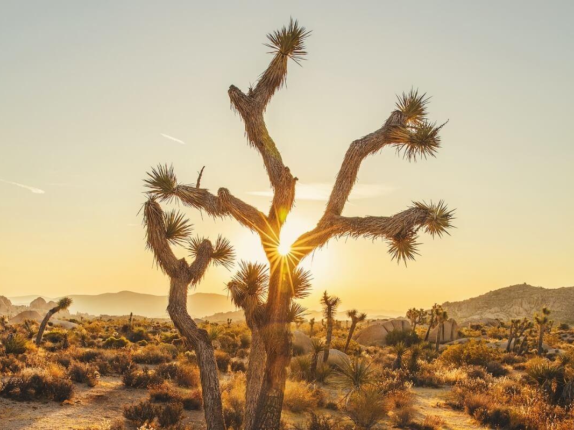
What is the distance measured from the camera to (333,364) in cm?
2035

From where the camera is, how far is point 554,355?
2699 centimetres

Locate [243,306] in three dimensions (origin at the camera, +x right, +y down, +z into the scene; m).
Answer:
(-0.91, 1.93, 8.79)

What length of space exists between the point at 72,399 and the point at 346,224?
960 cm

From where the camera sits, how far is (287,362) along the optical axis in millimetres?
8305

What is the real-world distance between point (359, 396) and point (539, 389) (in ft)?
22.3

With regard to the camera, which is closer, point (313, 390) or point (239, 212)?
point (239, 212)

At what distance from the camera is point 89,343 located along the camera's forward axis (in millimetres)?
24120

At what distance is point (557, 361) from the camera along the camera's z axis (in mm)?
21282

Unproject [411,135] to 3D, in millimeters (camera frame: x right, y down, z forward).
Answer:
(2731, -1749, 9138)

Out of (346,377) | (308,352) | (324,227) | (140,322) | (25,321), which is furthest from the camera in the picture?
(140,322)

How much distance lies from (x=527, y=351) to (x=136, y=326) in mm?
29906

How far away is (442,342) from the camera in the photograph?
35686 mm

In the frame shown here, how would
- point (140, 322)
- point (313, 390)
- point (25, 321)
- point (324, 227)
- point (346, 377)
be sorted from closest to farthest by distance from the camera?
1. point (324, 227)
2. point (346, 377)
3. point (313, 390)
4. point (25, 321)
5. point (140, 322)

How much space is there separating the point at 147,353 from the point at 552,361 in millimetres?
23136

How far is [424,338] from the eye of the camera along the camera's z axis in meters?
35.4

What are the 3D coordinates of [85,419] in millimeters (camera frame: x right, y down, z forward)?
(-5027, 5113, 10391)

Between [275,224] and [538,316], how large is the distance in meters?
27.3

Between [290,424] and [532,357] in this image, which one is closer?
[290,424]

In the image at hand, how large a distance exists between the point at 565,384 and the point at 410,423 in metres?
5.65

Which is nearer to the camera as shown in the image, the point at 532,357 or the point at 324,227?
the point at 324,227

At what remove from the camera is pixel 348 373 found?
10406 millimetres

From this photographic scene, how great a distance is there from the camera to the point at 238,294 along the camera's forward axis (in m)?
8.86
